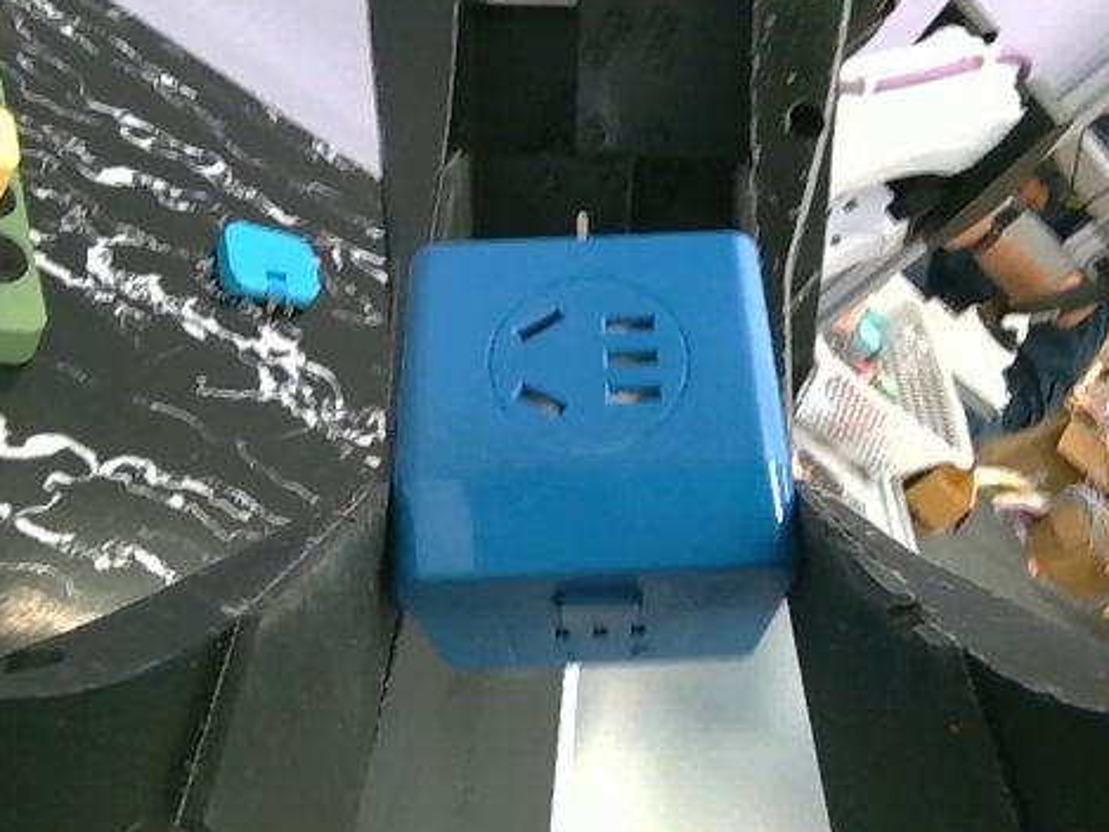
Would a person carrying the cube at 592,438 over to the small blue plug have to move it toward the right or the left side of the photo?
left
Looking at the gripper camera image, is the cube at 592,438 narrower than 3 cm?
no
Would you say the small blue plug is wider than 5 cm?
yes
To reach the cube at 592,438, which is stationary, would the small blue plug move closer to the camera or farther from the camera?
closer
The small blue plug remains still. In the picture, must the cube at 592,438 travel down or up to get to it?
up
